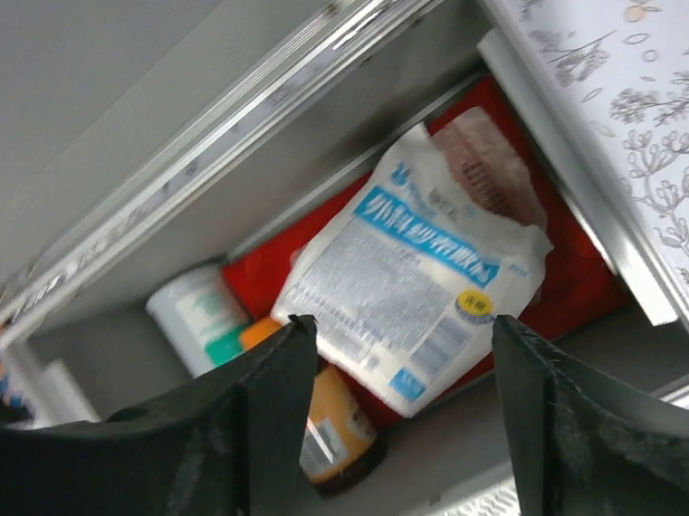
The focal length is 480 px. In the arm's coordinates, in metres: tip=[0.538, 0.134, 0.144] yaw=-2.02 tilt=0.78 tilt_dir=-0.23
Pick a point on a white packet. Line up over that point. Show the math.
White packet: pixel (417, 265)
Spot straight below the gripper: (438, 291)
Offset right in the image ≈ -0.009 m
Offset up in the image ≈ 0.011 m
Image right, in the arm's axes = (cos(yaw), sin(yaw)) = (cos(-2.02), sin(-2.02)) = (-0.434, -0.901)
Image up, in the arm's axes = (-sin(yaw), cos(yaw)) = (0.901, -0.434)
Move = offset right * image right + offset up * image up = -0.009 * (-0.434, -0.901) + 0.011 * (0.901, -0.434) = (0.014, 0.003) m
Target = tip + move = (0.538, 0.134) + (0.014, 0.003) = (0.552, 0.137) m
Distance to move = sqrt(0.014^2 + 0.003^2) = 0.014 m
Lined up before moving (within 0.02 m)? 0.014 < 0.02, so yes
